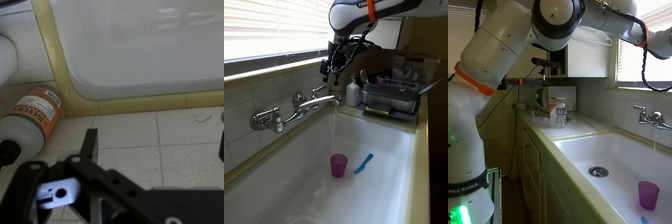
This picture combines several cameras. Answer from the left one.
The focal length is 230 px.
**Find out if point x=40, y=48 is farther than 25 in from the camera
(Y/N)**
N

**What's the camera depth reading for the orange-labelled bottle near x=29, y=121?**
Approx. 11.9 in

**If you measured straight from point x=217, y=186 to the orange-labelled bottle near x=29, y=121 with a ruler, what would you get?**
Approx. 9.4 in

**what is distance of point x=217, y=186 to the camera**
Approx. 9.6 in

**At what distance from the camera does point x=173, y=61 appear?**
Approx. 16.5 in

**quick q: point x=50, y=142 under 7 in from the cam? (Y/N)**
N

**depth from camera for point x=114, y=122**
Approx. 14.9 in

